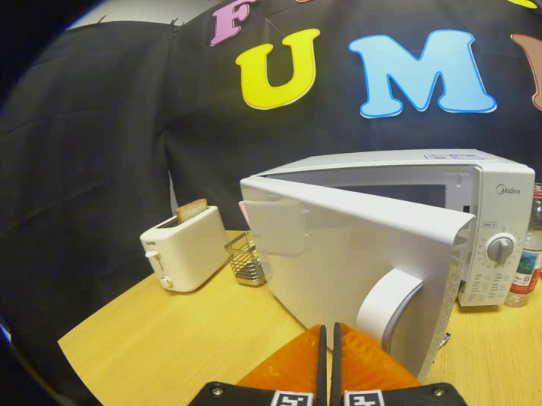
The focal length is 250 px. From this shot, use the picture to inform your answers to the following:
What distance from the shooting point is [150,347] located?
0.342 meters

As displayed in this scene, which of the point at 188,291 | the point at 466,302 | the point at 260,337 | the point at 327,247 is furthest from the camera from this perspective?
the point at 188,291

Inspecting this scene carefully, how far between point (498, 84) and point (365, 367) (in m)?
0.691

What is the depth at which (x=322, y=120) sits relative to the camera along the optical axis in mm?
652

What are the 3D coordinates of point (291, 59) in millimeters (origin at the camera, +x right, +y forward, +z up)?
(26, 653, 516)

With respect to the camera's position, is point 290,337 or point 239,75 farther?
point 239,75

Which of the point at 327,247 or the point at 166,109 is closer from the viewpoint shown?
the point at 327,247

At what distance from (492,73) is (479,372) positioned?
0.704 m

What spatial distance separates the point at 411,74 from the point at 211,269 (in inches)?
29.32

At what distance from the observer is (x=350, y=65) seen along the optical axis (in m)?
0.554

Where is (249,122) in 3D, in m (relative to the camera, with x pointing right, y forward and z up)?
(-0.082, 0.781, 0.304)

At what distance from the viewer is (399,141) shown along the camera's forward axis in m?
0.541

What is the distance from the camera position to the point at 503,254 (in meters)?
0.191

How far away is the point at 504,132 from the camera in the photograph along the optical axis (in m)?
0.364

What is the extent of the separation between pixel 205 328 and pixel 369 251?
0.380m

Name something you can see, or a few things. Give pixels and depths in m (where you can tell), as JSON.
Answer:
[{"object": "wooden table", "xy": [185, 340], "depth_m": 0.356}, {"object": "white microwave", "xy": [486, 205], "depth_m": 0.197}, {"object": "curved white handle", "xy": [390, 303], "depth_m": 0.102}, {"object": "water bottle", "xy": [531, 246]}, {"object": "small wire holder", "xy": [245, 259]}, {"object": "white toaster", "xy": [185, 254], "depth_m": 0.516}]

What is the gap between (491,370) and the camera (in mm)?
127

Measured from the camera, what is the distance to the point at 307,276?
0.234 meters
